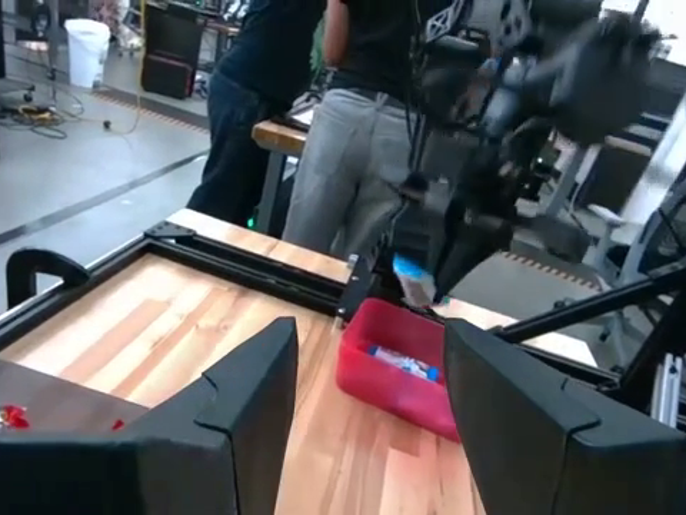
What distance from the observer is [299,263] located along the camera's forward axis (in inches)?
30.65

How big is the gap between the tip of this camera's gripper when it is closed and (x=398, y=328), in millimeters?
525

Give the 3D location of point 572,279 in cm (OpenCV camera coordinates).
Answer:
(168.5, 16.3, 342.8)

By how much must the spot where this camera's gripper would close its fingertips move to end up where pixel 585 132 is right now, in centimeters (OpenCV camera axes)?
(15.0, -10.1, 19.4)

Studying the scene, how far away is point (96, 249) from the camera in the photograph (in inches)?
88.26

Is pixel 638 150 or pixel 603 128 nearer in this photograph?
pixel 603 128

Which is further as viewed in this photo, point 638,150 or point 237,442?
point 638,150

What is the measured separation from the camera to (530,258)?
3546 mm

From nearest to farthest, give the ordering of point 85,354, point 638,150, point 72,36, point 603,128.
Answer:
point 603,128
point 85,354
point 638,150
point 72,36

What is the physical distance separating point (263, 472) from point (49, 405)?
0.35 meters

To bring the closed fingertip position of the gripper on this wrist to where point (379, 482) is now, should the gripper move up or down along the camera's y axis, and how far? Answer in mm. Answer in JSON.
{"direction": "down", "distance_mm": 197}

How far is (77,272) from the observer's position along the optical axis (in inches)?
21.90

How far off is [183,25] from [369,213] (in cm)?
464.0

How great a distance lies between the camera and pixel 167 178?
329.4cm

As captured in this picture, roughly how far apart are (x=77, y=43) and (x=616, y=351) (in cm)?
524.7

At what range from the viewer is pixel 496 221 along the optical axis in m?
0.36

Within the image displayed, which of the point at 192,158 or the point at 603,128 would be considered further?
the point at 192,158

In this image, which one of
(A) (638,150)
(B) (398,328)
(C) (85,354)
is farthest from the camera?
(A) (638,150)

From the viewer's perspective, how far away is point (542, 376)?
0.08m

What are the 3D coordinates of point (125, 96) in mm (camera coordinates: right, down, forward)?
(-2293, -1692, 4808)

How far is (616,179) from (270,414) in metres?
4.33

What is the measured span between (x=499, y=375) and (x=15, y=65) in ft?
18.49

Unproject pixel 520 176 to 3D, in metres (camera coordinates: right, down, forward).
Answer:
(0.136, -0.062, 0.357)

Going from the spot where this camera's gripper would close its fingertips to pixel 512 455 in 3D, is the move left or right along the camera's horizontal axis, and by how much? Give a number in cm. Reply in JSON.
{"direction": "right", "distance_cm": 2.0}

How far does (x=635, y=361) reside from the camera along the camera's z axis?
626 mm

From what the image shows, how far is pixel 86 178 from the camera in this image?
2.94 m

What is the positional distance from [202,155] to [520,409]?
13.449 ft
